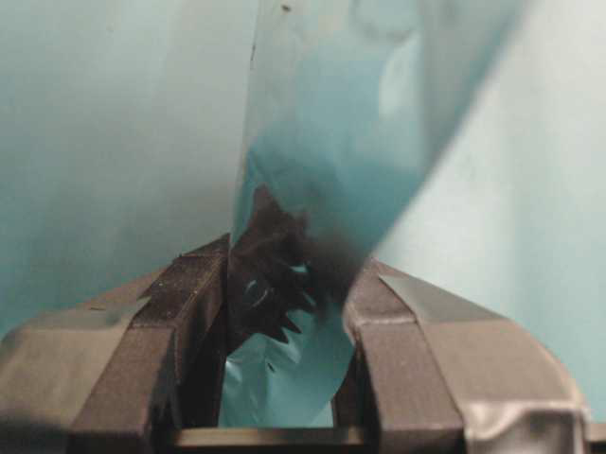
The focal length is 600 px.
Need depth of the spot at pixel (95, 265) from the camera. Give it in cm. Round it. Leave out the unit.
16
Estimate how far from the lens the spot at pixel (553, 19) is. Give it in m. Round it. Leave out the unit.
0.22
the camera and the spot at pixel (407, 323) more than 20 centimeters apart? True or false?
False.
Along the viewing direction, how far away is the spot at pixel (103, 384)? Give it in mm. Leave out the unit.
69
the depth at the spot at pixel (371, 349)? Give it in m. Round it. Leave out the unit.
0.08
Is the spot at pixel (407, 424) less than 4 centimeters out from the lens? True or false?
False.
